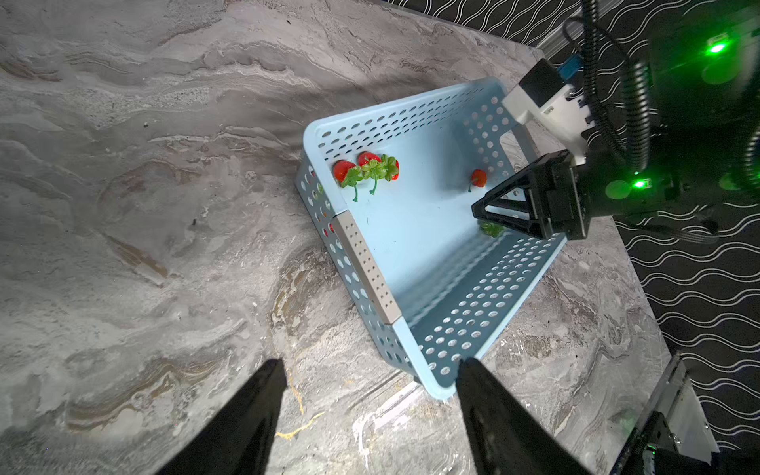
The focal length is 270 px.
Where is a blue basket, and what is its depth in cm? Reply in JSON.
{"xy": [439, 282], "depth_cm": 31.8}
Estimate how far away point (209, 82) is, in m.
0.249
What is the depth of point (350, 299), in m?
0.261
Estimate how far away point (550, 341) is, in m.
0.388
